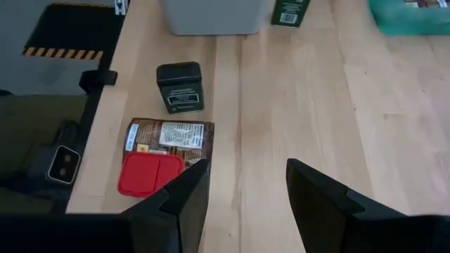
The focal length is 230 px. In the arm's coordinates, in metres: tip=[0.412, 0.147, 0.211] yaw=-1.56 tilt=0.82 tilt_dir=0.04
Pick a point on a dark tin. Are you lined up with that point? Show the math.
Dark tin: pixel (181, 86)
Spot straight below the gripper: (239, 214)
Gap right in the image ≈ -0.076 m
Gap up in the image ≈ 0.151 m
Image right, in the arm's axes = (cos(yaw), sin(yaw)) = (cos(-1.56), sin(-1.56)) = (0.011, -1.000)
Image up, in the arm's axes = (-sin(yaw), cos(yaw)) = (1.000, 0.011)
Move = gap right × image right + gap up × image up = -0.076 × (0.011, -1.000) + 0.151 × (1.000, 0.011) = (0.150, 0.078) m
New position = tip + move = (0.412, 0.147) + (0.150, 0.078) = (0.562, 0.225) m
Length of the move = √(0.150² + 0.078²) = 0.169 m
Lined up (within 0.02 m)? 0.169 ≥ 0.02, so no
